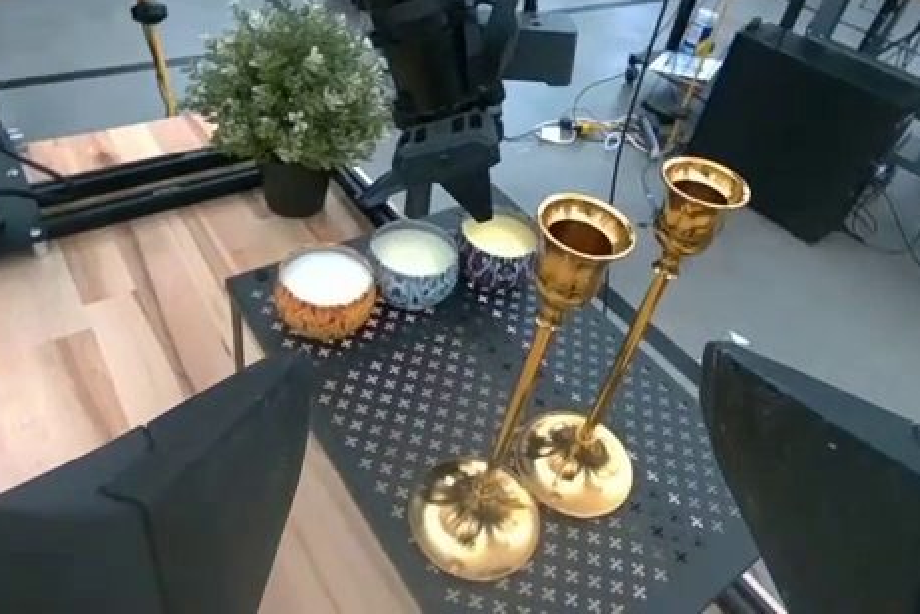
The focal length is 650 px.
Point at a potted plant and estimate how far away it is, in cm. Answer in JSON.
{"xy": [289, 78], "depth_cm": 57.4}
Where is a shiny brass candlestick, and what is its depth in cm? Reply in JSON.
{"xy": [470, 505], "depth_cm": 32.0}
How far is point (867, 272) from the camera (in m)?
2.24
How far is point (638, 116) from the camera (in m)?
2.80
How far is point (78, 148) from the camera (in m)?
0.74
